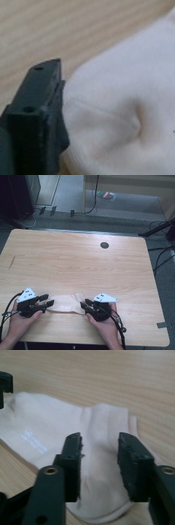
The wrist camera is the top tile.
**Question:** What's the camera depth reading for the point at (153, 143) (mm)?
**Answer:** 108

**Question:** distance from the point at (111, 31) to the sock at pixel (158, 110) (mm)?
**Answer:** 69

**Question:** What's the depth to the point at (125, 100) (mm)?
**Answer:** 105

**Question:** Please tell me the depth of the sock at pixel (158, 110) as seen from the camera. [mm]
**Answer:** 117

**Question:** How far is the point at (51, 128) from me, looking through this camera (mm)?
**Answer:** 77

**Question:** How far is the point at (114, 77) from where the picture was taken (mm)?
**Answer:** 124

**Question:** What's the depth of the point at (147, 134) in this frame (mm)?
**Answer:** 109

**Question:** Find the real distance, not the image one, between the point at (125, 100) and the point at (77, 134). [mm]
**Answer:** 20

